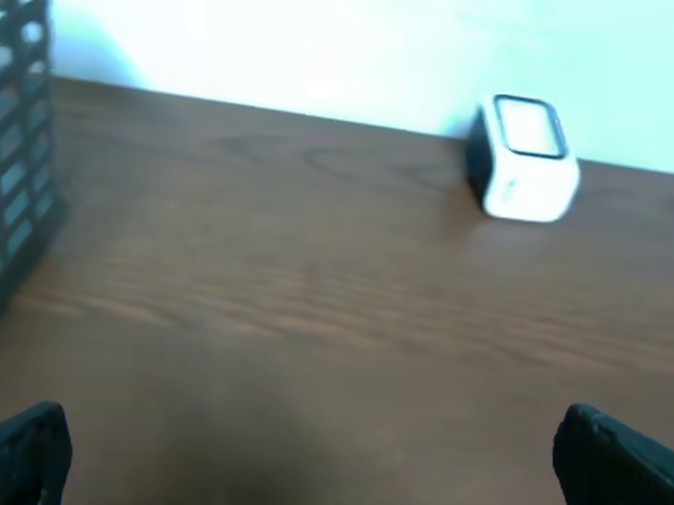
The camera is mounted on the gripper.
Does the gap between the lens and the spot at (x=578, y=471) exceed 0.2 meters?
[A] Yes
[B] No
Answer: [B]
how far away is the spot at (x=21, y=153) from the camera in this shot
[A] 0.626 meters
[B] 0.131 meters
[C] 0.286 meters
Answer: [C]
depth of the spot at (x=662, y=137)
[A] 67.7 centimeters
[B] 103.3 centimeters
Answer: [A]
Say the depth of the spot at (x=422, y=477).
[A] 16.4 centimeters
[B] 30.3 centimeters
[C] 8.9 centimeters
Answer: [B]
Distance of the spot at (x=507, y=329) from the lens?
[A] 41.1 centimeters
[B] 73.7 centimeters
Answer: [A]
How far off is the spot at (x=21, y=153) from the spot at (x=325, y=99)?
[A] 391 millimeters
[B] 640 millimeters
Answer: [A]
